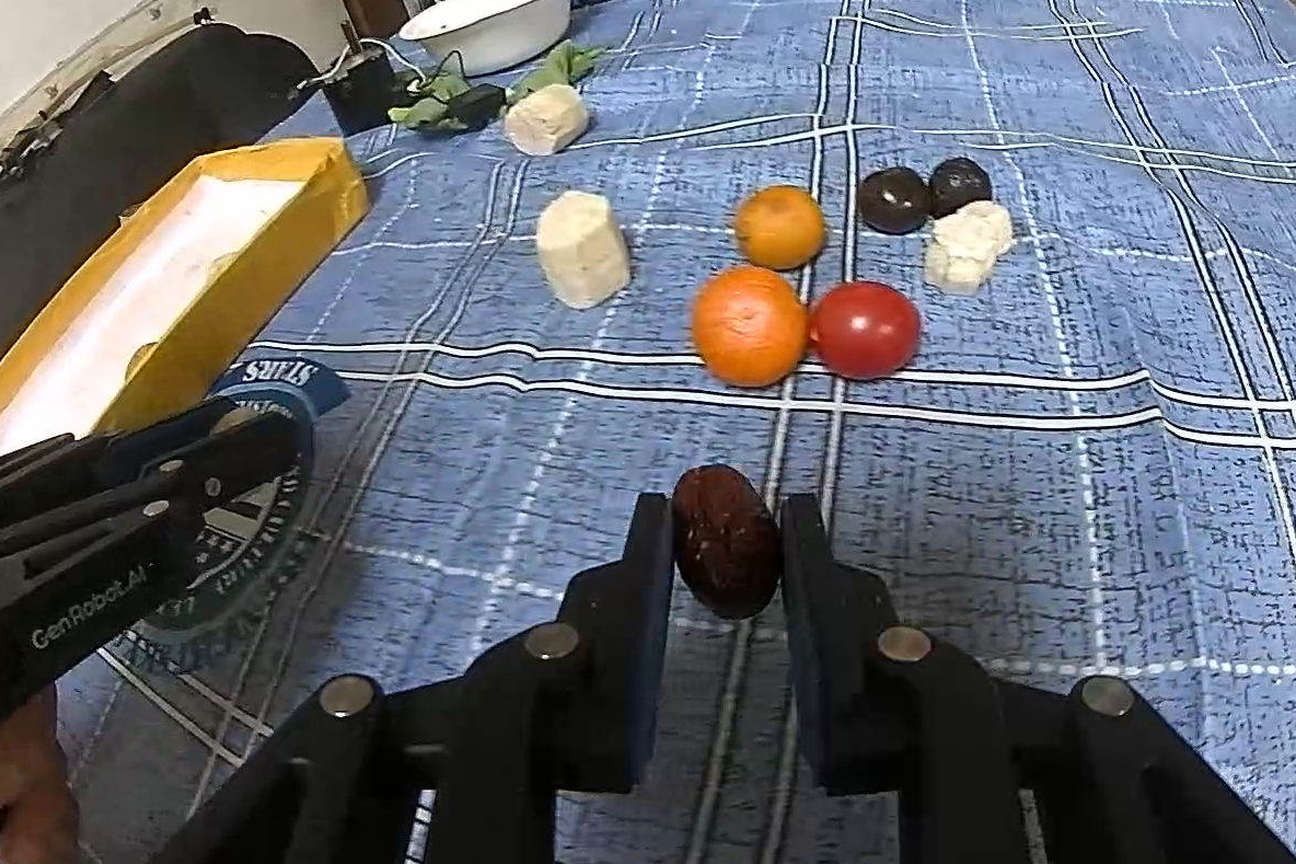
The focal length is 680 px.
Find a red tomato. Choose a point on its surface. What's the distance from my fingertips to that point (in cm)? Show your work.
Where the fingertips would meet: at (725, 533), depth ≈ 12.9 cm
Red tomato: at (866, 329), depth ≈ 18.7 cm
Ahead = object depth - fingertip depth = 18.7 - 12.9 = 5.8 cm
Right of the fingertips ≈ 4.0 cm
Down from the fingertips ≈ -4.2 cm
Total distance = √(ahead² + right² + down²) = √(5.8² + 4.0² + (-4.2)²) = 8.2 cm
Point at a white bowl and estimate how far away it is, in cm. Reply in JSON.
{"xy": [500, 22], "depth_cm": 41.8}
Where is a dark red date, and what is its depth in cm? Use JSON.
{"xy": [726, 531], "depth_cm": 11.2}
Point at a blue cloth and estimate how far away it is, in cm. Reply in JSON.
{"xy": [1242, 442], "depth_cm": 15.4}
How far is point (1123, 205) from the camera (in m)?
0.235
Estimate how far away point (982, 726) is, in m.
0.059
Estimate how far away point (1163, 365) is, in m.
0.179
